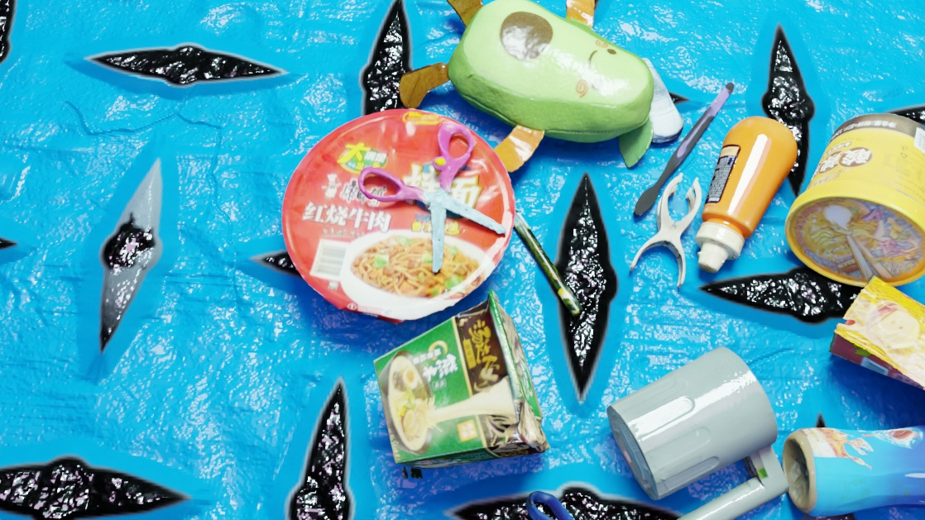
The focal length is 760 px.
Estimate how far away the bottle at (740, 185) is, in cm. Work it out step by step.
Edge pixels: (783, 124), (698, 266)
Actual size across the line of sight ≈ 14.9 cm
Size in the image = √((783 − 698)² + (266 − 124)²) = 165 px
Distance from the camera = focal length × actual size / size in the image = 760 × 14.9 / 165 = 68.6 cm
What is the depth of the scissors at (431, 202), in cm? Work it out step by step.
Edge pixels: (440, 124), (503, 235)
Actual size across the line of sight ≈ 10.4 cm
Size in the image = √((503 − 440)² + (235 − 124)²) = 128 px
Distance from the camera = focal length × actual size / size in the image = 760 × 10.4 / 128 = 61.8 cm
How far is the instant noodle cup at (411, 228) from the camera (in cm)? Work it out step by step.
Edge pixels: (280, 218), (515, 218)
Actual size across the line of sight ≈ 20.2 cm
Size in the image = 515 − 280 = 235 px
Distance from the camera = focal length × actual size / size in the image = 760 × 20.2 / 235 = 65.3 cm
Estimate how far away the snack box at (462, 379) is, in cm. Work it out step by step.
Edge pixels: (489, 291), (527, 454)
Actual size across the line of sight ≈ 12.8 cm
Size in the image = √((527 − 489)² + (454 − 291)²) = 167 px
Distance from the camera = focal length × actual size / size in the image = 760 × 12.8 / 167 = 58.3 cm
